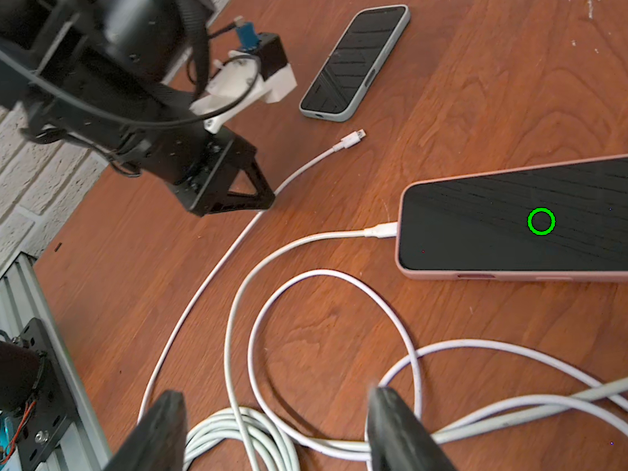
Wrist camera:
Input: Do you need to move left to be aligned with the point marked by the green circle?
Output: no
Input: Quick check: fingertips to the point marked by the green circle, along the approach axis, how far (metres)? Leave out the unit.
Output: 0.148
